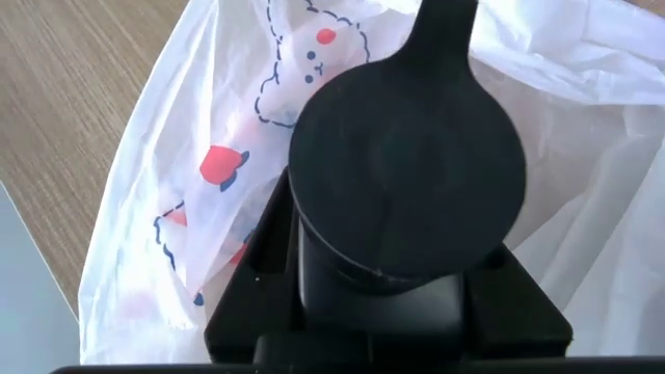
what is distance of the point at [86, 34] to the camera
25.1 centimetres
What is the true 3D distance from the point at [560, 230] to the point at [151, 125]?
25.3 centimetres
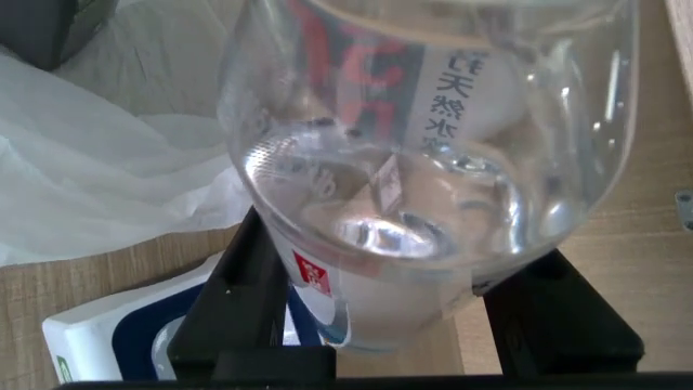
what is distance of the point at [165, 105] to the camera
22.4 centimetres
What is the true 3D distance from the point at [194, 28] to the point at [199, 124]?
6.9 centimetres
